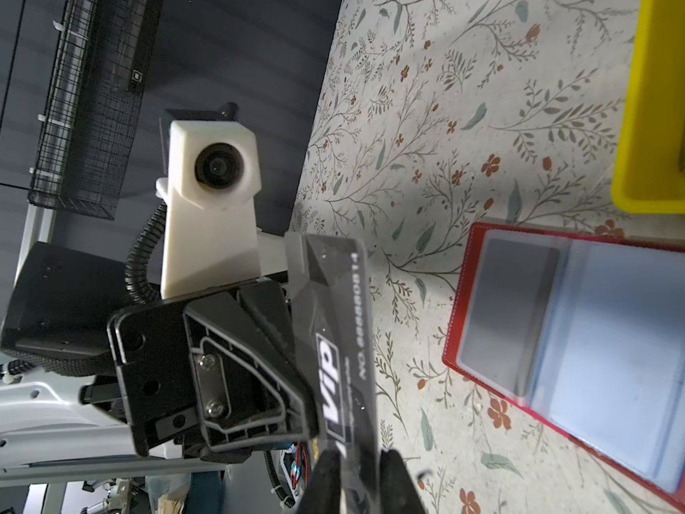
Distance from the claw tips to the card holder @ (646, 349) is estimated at 0.152 m.
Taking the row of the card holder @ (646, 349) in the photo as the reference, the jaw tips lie below it.
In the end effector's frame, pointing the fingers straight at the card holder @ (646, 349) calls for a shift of 0.134 m right and 0.022 m down.
